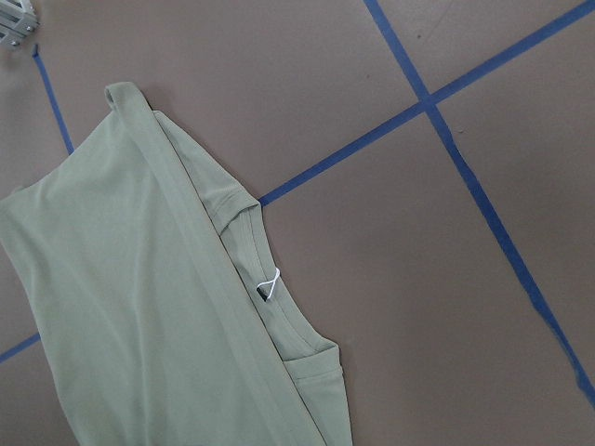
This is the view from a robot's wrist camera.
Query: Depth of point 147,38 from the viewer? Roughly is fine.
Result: 20 in
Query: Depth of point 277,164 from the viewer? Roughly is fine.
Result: 17 in
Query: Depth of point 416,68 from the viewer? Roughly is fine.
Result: 15 in
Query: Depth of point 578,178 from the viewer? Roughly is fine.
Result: 13 in
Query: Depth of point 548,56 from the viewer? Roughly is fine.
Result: 14 in
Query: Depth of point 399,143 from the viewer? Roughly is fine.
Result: 15 in
